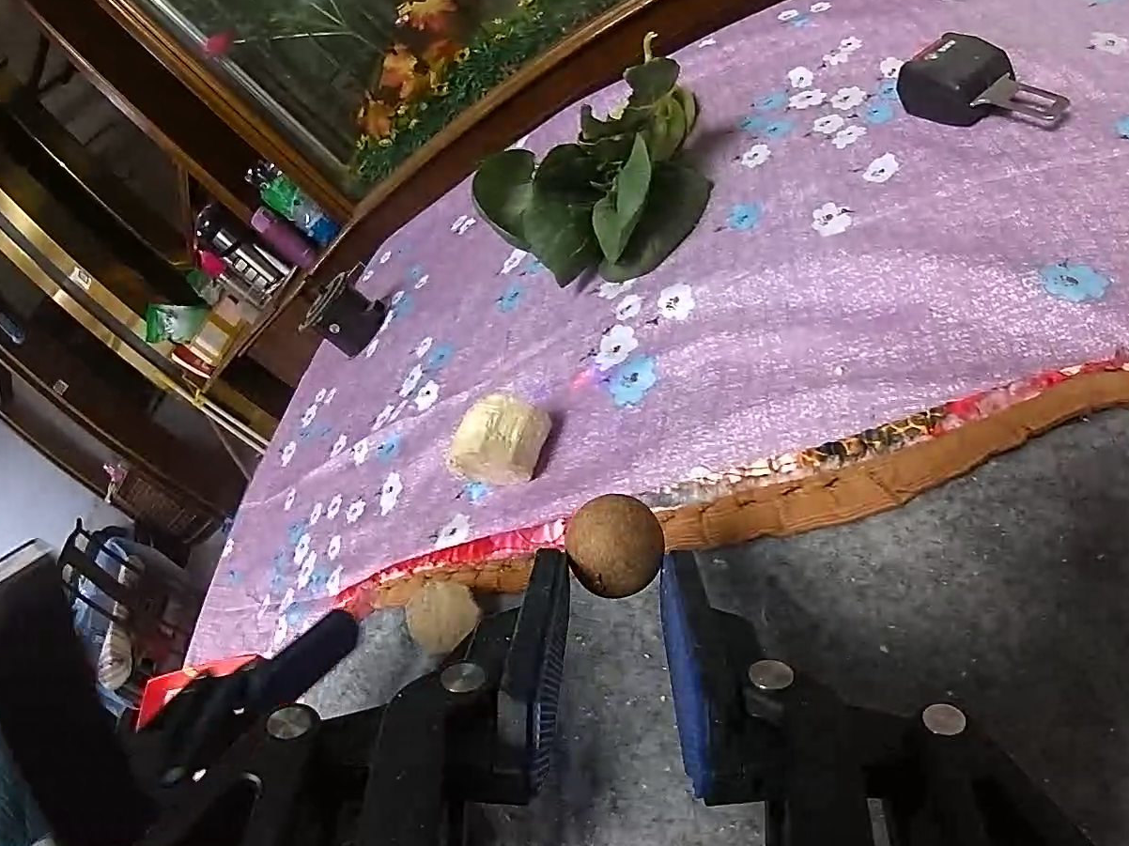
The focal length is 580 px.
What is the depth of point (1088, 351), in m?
0.122
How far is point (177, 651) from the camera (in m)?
2.451
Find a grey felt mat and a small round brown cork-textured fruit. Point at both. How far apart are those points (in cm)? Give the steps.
Grey felt mat: at (1018, 618), depth ≈ 10.2 cm
Small round brown cork-textured fruit: at (616, 547), depth ≈ 12.1 cm
Difference across the image ≈ 9.4 cm
Depth difference = 12.1 - 10.2 = 1.9 cm
Straight-line distance = sqrt(difference across the image^2 + depth difference^2) = sqrt(9.4^2 + 1.9^2) = 9.6 cm
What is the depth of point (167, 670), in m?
2.396
